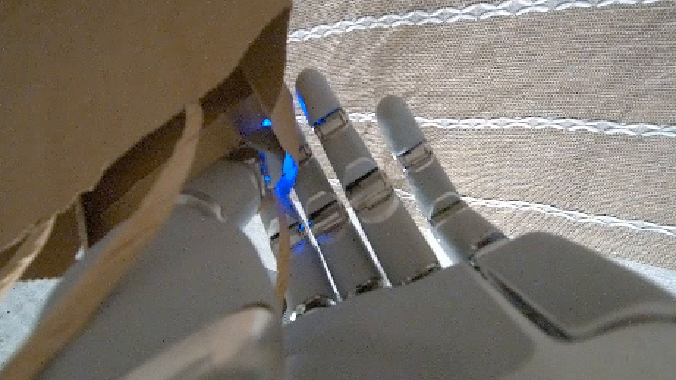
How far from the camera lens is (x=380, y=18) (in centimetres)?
37.0

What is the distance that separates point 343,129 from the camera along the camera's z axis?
0.405 ft

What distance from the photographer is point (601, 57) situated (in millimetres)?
309

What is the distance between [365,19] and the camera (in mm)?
378

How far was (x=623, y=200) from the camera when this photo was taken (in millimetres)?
368

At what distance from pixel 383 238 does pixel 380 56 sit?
33.1cm

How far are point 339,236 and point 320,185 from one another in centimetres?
2.2

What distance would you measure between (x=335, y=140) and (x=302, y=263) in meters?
0.04

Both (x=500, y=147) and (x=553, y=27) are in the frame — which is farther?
(x=500, y=147)

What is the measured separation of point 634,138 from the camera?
33.2 centimetres

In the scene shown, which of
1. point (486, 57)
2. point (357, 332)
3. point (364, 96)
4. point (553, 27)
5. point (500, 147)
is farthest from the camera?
point (364, 96)

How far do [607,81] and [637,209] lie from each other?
0.14 m

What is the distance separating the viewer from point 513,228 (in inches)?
17.49

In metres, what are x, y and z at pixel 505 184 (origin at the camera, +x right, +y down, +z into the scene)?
(0.206, -0.006, 0.414)

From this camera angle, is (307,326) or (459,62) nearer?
(307,326)

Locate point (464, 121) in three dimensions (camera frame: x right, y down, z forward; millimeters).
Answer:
(145, -72, 387)

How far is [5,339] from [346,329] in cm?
94.0

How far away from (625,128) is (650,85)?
0.129ft

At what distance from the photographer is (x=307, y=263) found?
0.12 m

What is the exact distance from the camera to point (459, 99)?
0.38 m

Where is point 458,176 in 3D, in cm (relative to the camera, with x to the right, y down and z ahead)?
(15.5, -1.5, 43.2)

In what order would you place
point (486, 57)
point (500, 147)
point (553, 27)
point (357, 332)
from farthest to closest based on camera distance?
point (500, 147) > point (486, 57) > point (553, 27) > point (357, 332)

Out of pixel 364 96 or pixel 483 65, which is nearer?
pixel 483 65
